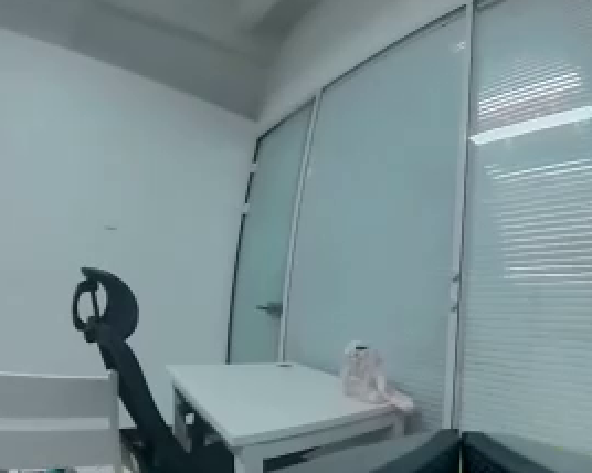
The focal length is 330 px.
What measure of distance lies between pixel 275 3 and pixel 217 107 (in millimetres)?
994

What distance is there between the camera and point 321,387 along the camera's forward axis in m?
1.21

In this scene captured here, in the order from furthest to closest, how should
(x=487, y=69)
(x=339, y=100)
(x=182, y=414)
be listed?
(x=339, y=100), (x=182, y=414), (x=487, y=69)

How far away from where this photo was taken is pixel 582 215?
66.1 cm

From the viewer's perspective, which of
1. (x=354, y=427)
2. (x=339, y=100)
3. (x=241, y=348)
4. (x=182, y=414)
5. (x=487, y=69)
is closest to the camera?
(x=354, y=427)

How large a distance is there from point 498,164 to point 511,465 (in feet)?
3.59

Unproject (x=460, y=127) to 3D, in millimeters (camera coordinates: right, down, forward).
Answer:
(563, -418, 1093)

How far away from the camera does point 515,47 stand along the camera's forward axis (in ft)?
3.17

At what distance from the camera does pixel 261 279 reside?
232.5cm

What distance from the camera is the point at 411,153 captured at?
1.30m

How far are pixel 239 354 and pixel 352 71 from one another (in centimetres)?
202.8

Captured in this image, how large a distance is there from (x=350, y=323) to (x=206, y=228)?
1.72 meters

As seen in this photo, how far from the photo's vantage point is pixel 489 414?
0.79 metres

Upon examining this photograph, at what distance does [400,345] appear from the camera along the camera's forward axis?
1150 mm

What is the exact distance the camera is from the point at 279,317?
200.5cm

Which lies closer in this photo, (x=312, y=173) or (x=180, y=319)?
(x=312, y=173)

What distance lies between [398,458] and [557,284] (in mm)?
895

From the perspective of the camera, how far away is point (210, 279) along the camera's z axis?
277.7cm

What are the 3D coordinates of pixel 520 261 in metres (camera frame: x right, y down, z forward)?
(0.628, 0.067, 0.804)

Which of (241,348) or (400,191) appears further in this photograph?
(241,348)

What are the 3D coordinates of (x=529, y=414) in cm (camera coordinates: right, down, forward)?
(59.8, 50.6, 68.2)

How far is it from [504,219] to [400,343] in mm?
594
